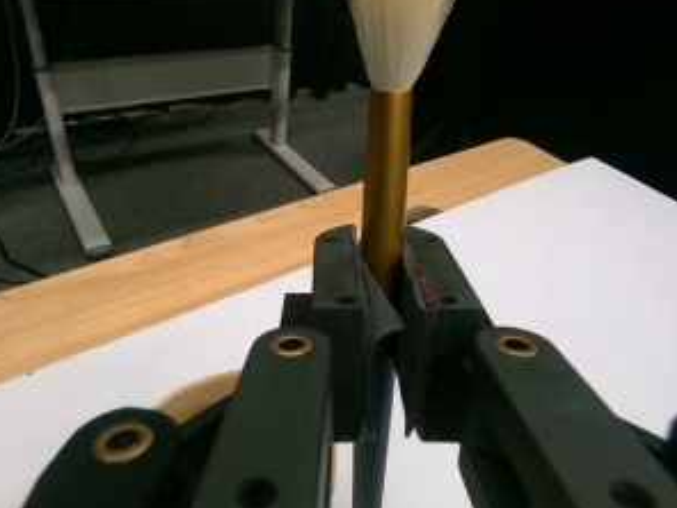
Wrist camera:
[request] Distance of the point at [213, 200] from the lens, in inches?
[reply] 62.2 in.
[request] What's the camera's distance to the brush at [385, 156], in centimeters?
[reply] 9.2 cm.
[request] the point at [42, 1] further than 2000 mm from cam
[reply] No.
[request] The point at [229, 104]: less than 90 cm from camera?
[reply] No.
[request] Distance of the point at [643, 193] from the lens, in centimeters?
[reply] 53.6 cm.
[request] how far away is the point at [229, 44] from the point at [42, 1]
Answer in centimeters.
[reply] 60.8 cm.
